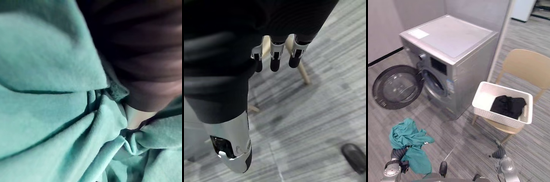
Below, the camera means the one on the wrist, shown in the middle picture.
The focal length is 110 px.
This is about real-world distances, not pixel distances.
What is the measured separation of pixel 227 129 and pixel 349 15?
0.92 m

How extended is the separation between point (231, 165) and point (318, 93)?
0.62 meters

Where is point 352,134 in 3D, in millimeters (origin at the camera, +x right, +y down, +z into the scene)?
(332, 190, 536)

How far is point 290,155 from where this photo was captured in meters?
0.59

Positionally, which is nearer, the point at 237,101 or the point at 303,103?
the point at 237,101

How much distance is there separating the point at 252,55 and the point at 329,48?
0.69 m

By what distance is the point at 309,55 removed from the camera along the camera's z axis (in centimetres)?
73.7

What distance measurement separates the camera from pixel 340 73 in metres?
0.64

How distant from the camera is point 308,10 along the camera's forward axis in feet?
0.19

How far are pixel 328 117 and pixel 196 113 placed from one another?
624 mm

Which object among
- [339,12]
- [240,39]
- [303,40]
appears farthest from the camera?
[339,12]

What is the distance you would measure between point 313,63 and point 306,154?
1.619 ft

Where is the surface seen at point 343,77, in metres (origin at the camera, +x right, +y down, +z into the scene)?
(0.338, -0.065, 0.628)

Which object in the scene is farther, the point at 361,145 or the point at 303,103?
the point at 303,103

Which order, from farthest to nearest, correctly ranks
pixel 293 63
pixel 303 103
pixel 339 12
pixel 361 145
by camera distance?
pixel 339 12 > pixel 303 103 > pixel 361 145 > pixel 293 63

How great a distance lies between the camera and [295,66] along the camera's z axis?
0.604 feet

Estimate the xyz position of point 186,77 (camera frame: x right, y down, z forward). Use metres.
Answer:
(-0.038, -0.006, 0.045)

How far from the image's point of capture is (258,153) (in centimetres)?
65.3

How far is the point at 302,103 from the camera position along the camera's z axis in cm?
65.8

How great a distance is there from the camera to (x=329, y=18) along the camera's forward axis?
0.77 m

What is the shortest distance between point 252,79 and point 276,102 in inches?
10.67

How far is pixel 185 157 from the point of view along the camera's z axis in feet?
2.45

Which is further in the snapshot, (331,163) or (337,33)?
(337,33)
